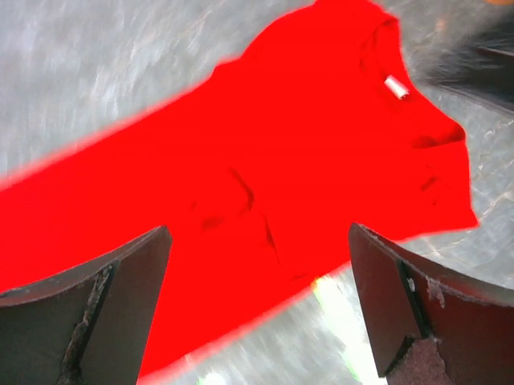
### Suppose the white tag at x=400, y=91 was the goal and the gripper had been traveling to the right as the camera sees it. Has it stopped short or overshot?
stopped short

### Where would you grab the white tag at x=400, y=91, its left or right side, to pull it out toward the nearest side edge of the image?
right

